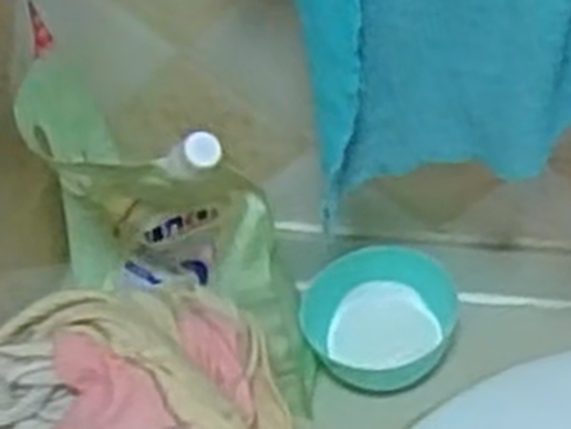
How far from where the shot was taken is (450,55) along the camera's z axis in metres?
0.598

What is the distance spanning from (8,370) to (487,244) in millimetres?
341

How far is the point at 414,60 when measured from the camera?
609 mm

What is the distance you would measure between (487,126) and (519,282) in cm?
24.2

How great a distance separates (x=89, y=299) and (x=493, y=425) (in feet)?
0.923

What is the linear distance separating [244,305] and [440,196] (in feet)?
0.603

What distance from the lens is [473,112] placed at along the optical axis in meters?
0.617

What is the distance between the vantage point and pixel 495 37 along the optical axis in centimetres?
57.5

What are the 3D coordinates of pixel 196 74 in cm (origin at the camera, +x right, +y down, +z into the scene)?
(-5.6, -9.0, 78.5)

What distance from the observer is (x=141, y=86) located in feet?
2.647

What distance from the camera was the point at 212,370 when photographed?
2.057 ft

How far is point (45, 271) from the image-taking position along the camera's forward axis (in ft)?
2.678

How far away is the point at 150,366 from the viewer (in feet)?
1.973

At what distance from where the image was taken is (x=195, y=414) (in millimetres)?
587

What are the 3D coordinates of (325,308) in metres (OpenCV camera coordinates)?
(0.028, 0.063, 0.817)

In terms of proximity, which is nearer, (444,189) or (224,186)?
(224,186)

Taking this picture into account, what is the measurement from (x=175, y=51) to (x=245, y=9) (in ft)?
0.208

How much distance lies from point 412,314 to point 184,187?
223 mm

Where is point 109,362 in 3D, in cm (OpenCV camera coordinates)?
(-8.3, 7.1, 60.9)
